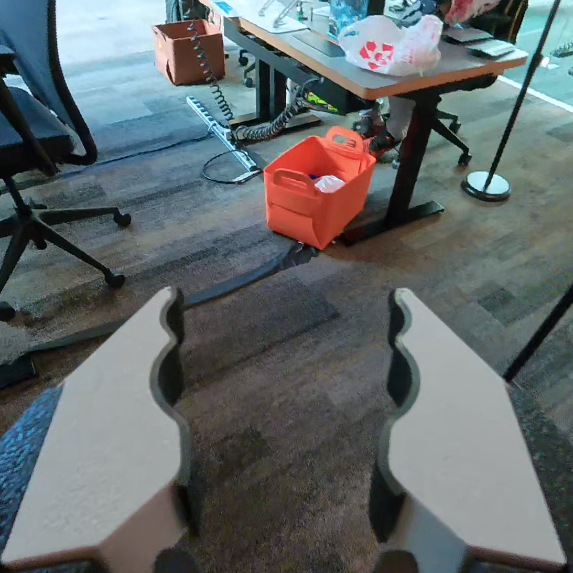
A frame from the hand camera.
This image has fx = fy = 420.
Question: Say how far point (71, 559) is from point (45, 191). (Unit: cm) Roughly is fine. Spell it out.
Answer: Two hundred thirty-eight centimetres

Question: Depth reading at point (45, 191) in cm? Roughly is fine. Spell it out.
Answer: Two hundred ten centimetres

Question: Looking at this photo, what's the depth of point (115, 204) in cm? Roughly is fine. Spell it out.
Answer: Two hundred four centimetres

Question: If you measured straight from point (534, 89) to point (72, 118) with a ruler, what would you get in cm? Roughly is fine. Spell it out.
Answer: Three hundred twenty-three centimetres

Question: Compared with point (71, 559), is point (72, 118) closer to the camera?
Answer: No

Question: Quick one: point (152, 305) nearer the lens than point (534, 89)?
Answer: Yes

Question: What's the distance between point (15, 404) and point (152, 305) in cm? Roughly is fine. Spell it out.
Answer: One hundred forty-five centimetres

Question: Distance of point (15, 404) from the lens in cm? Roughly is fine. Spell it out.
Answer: One hundred twenty-seven centimetres

